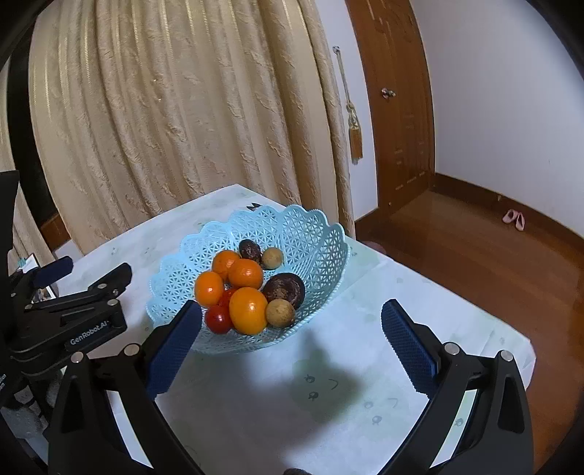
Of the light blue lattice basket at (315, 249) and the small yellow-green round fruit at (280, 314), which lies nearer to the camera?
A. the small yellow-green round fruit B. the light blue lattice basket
A
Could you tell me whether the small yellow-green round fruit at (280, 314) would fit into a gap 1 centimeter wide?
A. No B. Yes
A
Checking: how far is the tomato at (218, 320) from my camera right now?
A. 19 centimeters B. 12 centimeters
A
